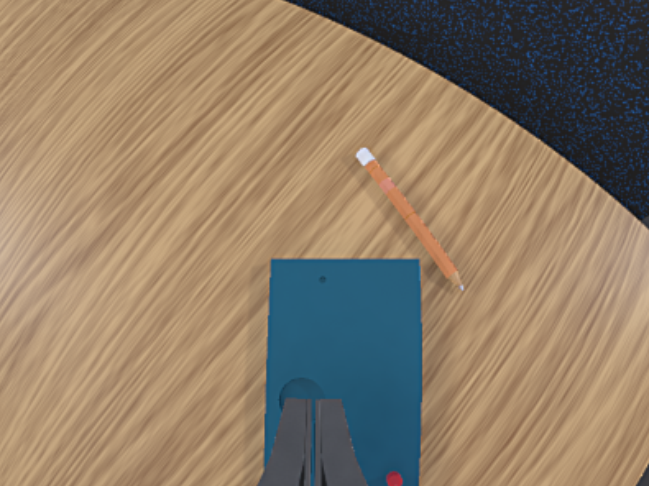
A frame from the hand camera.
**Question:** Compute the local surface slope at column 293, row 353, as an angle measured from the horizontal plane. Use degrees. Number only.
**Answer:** 0

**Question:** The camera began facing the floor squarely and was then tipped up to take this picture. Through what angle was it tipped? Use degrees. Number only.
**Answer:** 18

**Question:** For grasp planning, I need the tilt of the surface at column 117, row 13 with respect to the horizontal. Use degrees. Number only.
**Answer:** 0

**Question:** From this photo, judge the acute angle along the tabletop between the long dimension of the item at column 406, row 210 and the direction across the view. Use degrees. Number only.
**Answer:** 58

